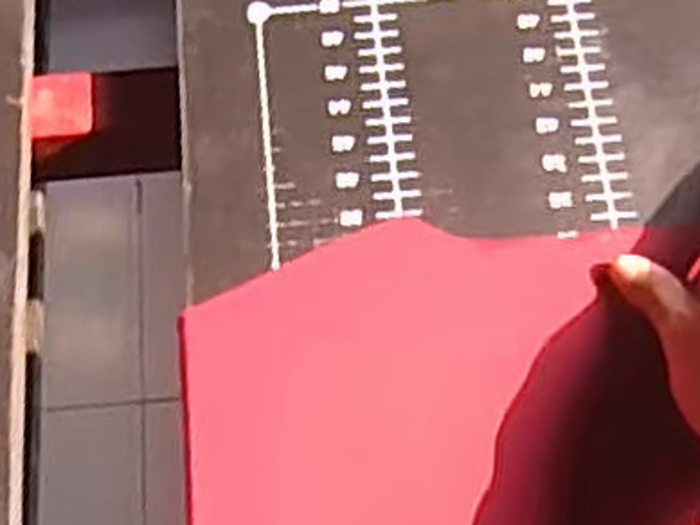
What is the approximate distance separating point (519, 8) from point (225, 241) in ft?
0.634

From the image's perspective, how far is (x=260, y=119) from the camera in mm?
594

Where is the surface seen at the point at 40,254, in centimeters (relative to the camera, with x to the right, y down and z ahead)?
(-38.1, -1.1, 146.1)

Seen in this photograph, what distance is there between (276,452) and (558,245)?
0.163m

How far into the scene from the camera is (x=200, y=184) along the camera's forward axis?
57.6 centimetres

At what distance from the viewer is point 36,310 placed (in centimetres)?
144.3

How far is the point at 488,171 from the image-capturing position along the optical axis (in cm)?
57.7

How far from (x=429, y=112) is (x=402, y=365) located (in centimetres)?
12.9

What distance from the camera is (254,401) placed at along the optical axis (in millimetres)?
536

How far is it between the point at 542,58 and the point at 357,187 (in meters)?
0.118

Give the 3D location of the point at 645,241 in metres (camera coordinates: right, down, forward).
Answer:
(0.137, -0.010, 0.565)

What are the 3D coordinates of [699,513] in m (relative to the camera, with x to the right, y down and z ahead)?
(0.146, 0.104, 0.519)

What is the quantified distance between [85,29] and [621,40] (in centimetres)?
116.7

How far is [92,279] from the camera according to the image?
147.2 cm

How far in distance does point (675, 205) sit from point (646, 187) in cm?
1.6

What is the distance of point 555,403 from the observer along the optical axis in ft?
1.739

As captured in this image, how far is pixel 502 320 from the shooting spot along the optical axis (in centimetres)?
55.6

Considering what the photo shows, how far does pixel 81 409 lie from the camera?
4.745 ft
